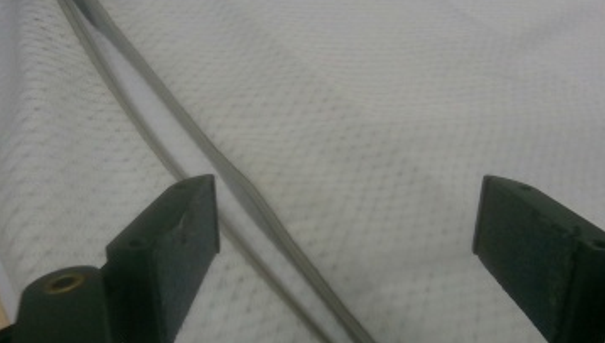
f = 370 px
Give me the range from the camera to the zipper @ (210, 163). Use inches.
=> About 6.9 inches
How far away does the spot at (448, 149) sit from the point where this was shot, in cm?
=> About 20.2 centimeters
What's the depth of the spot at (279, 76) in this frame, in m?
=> About 0.218 meters
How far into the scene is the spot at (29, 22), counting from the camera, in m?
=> About 0.211 meters
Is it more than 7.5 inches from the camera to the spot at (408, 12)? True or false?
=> True
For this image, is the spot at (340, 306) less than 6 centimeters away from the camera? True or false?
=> False
